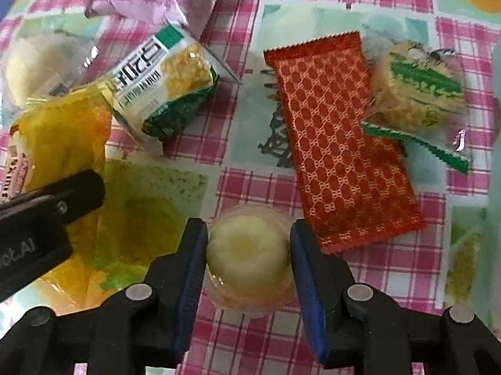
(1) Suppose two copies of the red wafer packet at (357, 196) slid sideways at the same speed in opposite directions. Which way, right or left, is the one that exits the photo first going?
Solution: right
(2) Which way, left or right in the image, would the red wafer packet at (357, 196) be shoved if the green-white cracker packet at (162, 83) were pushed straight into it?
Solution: right
